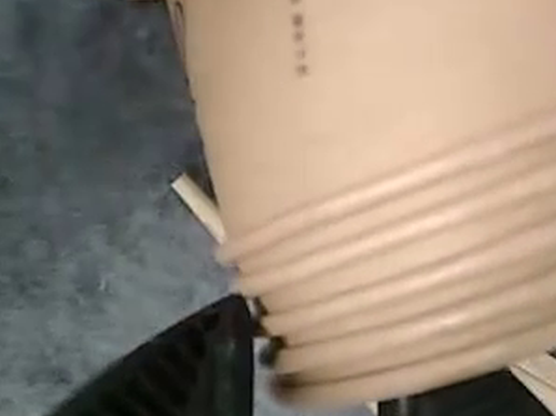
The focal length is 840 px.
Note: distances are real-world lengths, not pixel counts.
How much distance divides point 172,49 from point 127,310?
58 mm

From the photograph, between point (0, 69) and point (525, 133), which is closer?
point (525, 133)

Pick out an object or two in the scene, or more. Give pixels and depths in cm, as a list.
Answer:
- cups [452,62]: 10.9 cm

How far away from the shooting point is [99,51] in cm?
18.0

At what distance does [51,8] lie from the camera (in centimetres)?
17.8

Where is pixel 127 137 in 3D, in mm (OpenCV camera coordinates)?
(-33, -15, 184)

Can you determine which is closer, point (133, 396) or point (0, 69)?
point (133, 396)

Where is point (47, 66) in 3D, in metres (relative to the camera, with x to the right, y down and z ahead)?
(-0.049, -0.030, 0.180)

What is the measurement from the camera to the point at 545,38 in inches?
4.35

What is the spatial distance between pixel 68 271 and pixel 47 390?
2.7 cm

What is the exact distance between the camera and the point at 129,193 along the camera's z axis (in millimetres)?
185

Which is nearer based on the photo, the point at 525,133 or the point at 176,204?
the point at 525,133

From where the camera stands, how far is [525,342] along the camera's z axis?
0.103 metres

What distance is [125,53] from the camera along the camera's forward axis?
181 millimetres

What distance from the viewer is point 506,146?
105mm

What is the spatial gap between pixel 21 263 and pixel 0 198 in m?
0.015

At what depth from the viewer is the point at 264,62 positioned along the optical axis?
0.111 metres

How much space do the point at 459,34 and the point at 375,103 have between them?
0.050 ft
